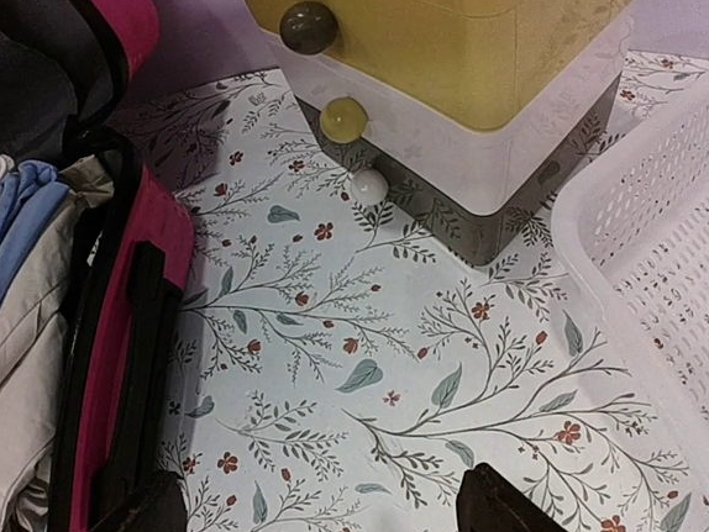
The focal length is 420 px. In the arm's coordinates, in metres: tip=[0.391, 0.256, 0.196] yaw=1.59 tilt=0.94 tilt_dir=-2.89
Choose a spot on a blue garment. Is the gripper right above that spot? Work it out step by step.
Blue garment: at (30, 195)
Spot straight below the gripper: (409, 473)
Error right in the picture ≈ -0.268 m
Error up in the picture ≈ 0.204 m
Picture right, in the arm's axes = (cos(yaw), sin(yaw)) = (cos(1.59), sin(1.59)) = (-0.019, 1.000)
Picture up, in the arm's axes = (-sin(yaw), cos(yaw)) = (-1.000, -0.019)
Move = error right * picture right + error up * picture up = -0.268 * (-0.019, 1.000) + 0.204 * (-1.000, -0.019) = (-0.199, -0.272) m
Goal = tip + move = (0.391, 0.256) + (-0.199, -0.272) = (0.192, -0.016) m
Length of the move = sqrt((-0.199)^2 + (-0.272)^2) = 0.337 m
Lined up (within 0.02 m)? 0.337 >= 0.02, so no
